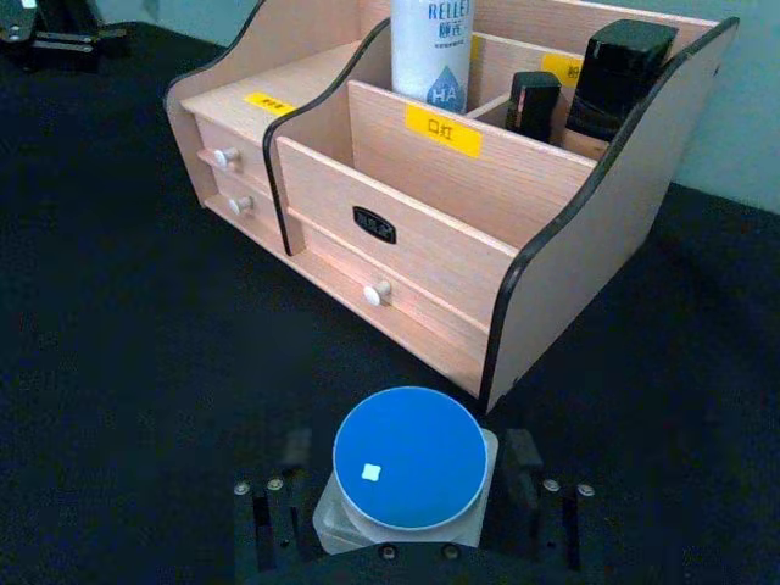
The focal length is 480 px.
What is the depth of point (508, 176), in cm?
23.8
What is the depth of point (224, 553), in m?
0.20
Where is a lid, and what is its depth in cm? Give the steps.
Location: (410, 451)
Endpoints: (334, 458), (486, 458)
Apparent span = 486 - 334 = 152 px
True span ≈ 5.2 cm
Distance from the camera = focal length * true span / apparent span = 480 * 5.2 / 152 = 16.4 cm
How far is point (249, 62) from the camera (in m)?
0.35
